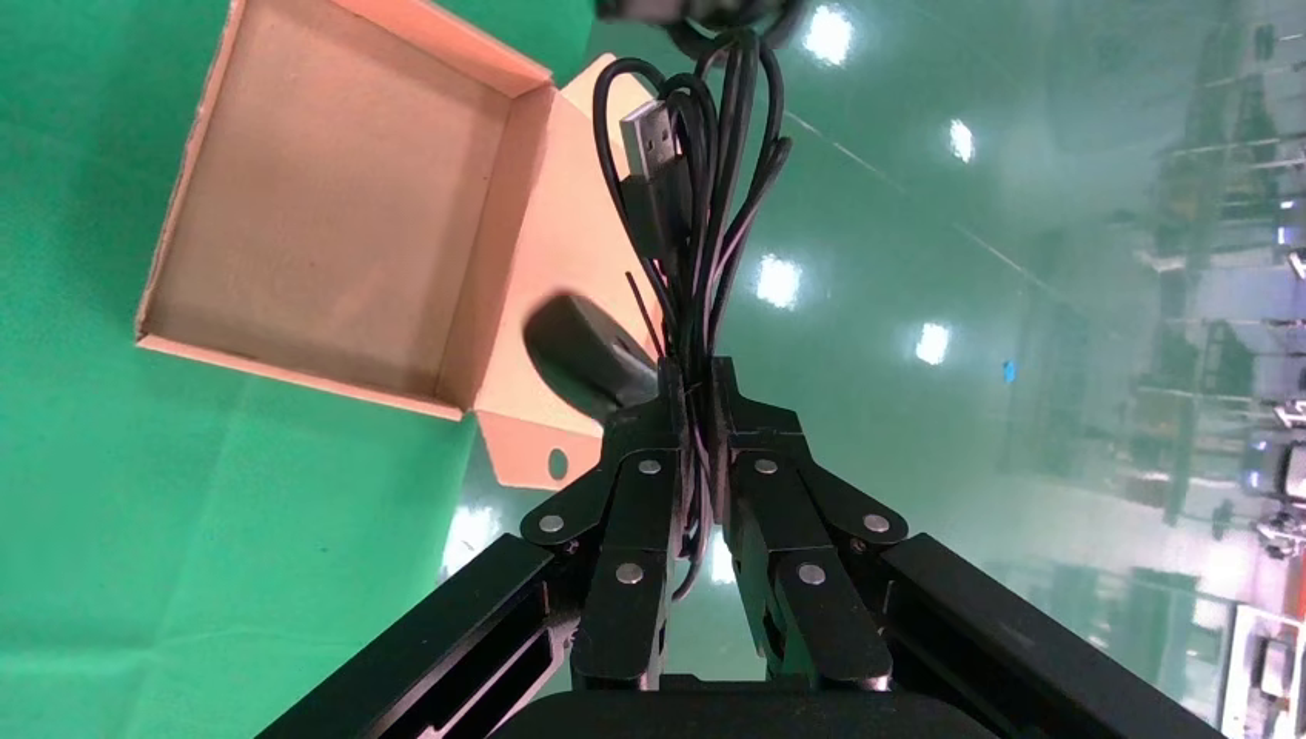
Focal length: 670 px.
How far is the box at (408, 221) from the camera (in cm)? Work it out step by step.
Real span ~ 30.5 cm
Endpoints: (189, 138), (637, 308)
Span in pixels = sqrt((637 - 189)**2 + (308 - 138)**2) = 479 px
Distance from the camera = focal length * real span / span in pixels = 670 * 30.5 / 479 = 42.7 cm
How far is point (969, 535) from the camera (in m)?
0.92
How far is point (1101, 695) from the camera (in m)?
0.07
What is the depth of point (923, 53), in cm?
78.3
